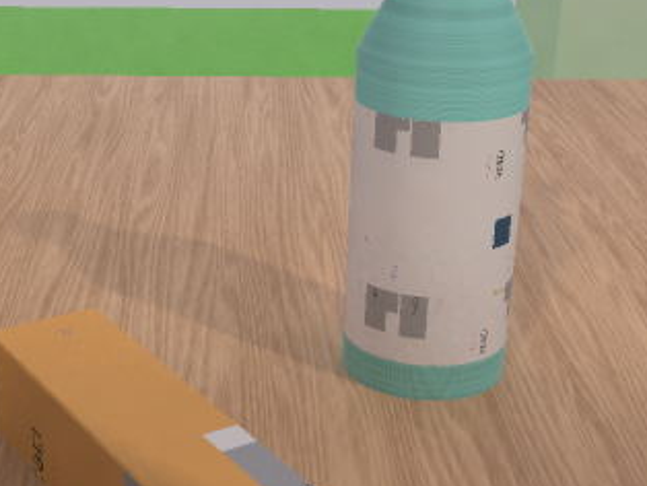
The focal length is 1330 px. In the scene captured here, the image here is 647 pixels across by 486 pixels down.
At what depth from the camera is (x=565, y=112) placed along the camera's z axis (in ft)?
2.941

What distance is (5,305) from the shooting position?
1.903ft

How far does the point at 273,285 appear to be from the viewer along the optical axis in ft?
2.009

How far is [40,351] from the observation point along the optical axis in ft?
1.483

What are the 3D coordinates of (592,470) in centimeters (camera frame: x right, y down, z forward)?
(9.3, 7.9, 47.1)

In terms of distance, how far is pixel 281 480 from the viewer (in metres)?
0.381

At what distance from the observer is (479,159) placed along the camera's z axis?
48.1 cm

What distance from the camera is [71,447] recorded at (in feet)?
1.370

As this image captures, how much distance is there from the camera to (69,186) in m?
0.730

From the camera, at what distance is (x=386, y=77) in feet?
1.563
